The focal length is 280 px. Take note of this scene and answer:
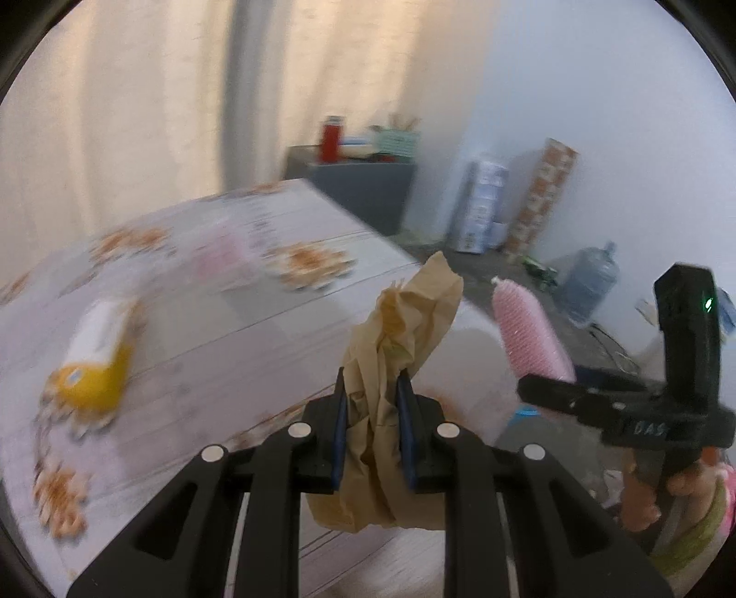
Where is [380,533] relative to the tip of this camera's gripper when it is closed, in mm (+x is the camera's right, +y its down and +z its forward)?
(9, 124, 23)

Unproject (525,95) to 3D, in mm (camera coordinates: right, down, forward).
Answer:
(864, -1168, 1041)

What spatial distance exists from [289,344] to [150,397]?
0.144 meters

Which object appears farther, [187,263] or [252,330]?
[187,263]

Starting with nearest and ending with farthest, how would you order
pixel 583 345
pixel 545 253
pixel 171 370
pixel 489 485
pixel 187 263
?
pixel 489 485
pixel 171 370
pixel 187 263
pixel 583 345
pixel 545 253

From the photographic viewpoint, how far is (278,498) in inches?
2.00

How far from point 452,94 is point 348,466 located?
4.793ft

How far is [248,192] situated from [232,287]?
0.276 meters

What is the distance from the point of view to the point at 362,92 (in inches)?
41.34

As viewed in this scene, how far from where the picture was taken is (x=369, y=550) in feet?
0.467

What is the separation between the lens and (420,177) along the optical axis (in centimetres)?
134.6

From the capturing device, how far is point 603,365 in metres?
1.039

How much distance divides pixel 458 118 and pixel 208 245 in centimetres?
124.7

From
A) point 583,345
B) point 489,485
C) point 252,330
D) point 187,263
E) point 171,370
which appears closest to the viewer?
point 489,485

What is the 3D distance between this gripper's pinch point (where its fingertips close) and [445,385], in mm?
149

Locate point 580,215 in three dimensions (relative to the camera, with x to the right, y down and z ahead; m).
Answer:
(1.183, -0.515, 1.192)

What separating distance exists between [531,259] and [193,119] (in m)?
1.816

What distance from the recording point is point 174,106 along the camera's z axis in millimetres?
577

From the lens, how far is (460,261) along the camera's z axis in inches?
54.63

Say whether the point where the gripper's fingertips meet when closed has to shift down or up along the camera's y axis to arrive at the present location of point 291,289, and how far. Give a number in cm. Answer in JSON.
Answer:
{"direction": "up", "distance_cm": 5.7}

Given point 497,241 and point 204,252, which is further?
point 497,241

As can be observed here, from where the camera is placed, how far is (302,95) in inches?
35.14

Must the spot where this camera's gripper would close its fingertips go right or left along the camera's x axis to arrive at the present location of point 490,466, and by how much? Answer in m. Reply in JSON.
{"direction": "right", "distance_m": 0.032}

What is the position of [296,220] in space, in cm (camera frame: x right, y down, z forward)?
(-11.5, -14.1, 42.9)

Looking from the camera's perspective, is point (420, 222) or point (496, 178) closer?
point (496, 178)

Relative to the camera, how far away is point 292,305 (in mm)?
296

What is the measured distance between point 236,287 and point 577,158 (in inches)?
67.10
